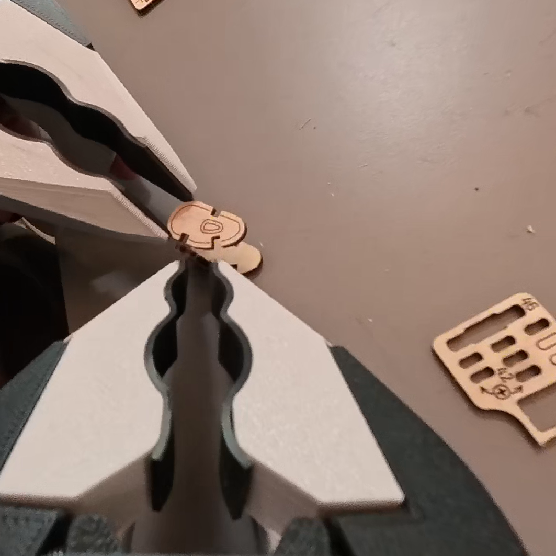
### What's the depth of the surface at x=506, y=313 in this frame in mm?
That's 133 millimetres.

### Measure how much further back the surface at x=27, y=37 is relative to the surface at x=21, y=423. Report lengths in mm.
73 millimetres behind.

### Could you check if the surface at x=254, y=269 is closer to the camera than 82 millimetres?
no

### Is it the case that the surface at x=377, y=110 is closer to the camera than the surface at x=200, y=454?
no

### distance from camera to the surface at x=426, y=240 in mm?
It's 145 millimetres away.

